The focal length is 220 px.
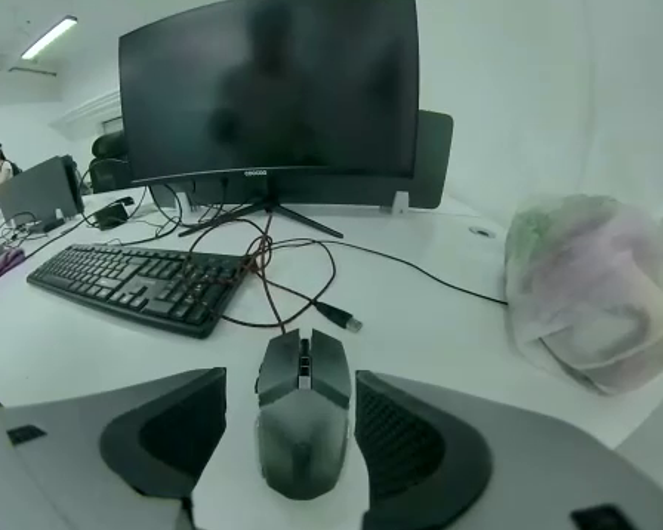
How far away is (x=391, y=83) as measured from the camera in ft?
1.140

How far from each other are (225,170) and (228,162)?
1.9cm

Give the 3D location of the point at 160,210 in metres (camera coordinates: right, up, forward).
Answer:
(-0.491, 0.163, 0.525)

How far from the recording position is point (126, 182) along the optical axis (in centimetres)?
107.8

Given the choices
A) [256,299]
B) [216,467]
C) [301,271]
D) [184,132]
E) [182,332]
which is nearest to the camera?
[216,467]

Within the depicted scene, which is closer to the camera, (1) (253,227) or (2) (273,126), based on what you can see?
(2) (273,126)

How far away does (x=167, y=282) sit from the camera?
0.747ft

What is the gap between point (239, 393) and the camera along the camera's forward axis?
151 millimetres

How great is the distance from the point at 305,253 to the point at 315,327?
0.519ft

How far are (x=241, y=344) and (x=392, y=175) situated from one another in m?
0.403

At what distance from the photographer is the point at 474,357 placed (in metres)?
0.205

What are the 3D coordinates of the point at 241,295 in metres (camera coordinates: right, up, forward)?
(-0.107, -0.037, 0.252)

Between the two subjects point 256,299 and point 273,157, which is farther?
point 273,157

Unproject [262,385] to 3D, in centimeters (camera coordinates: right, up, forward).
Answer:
(-4.1, -7.6, 12.4)

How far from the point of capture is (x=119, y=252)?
0.892 ft

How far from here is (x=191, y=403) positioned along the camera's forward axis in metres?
0.058

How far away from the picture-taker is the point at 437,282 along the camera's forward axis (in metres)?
0.317

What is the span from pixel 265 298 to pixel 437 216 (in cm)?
52.7

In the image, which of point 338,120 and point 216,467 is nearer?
point 216,467

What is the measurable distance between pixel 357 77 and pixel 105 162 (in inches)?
68.78

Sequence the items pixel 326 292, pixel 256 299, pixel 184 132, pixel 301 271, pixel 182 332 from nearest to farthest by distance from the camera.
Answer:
pixel 182 332 → pixel 256 299 → pixel 326 292 → pixel 301 271 → pixel 184 132

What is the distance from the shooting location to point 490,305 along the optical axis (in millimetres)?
278

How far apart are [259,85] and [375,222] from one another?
0.364 meters
